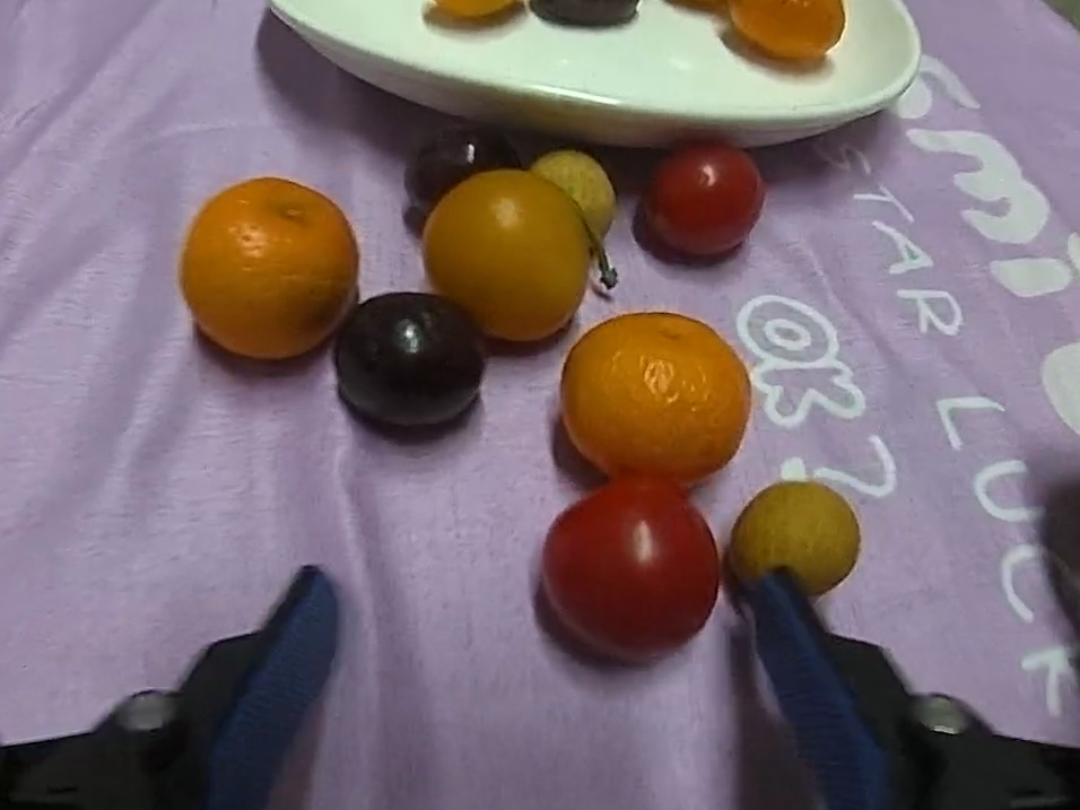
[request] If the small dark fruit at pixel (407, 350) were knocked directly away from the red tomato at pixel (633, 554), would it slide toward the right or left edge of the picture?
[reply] left
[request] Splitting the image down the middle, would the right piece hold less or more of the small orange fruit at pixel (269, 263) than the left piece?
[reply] less
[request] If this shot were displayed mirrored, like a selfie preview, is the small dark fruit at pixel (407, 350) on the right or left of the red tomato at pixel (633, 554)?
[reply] right
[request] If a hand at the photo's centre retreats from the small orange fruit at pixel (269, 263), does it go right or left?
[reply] right
